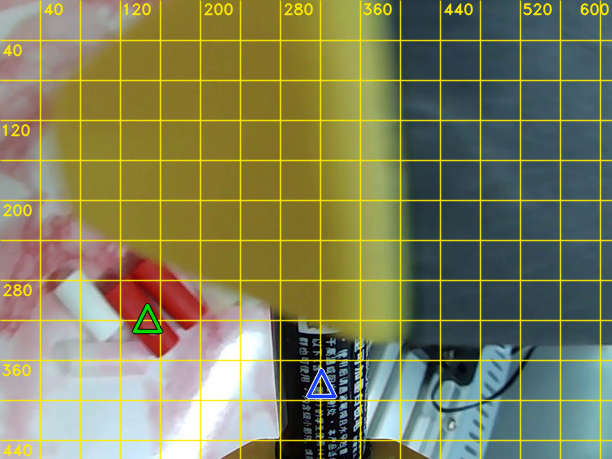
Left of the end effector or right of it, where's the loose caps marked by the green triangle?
Left

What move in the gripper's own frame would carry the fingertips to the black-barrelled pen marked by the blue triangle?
0.2 inches to the right, 1.2 inches up, 0.4 inches back

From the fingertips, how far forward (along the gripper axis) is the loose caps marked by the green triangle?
4.1 inches

